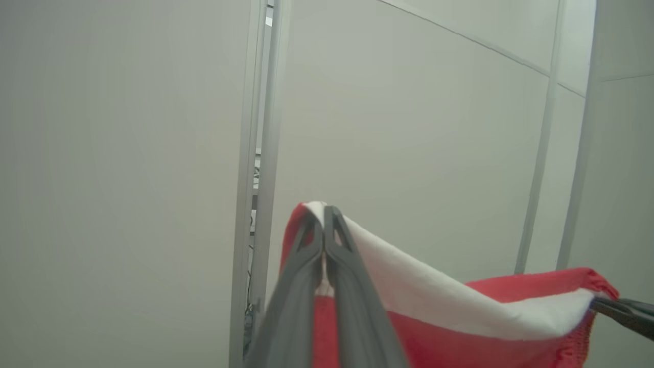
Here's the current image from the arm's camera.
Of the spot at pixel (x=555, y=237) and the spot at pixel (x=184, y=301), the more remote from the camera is the spot at pixel (x=555, y=237).
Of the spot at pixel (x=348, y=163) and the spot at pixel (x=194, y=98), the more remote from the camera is the spot at pixel (x=348, y=163).
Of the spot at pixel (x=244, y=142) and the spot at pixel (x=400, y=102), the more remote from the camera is the spot at pixel (x=400, y=102).
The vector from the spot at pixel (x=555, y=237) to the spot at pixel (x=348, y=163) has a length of 90 centimetres.
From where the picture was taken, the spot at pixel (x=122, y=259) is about 42 centimetres away.
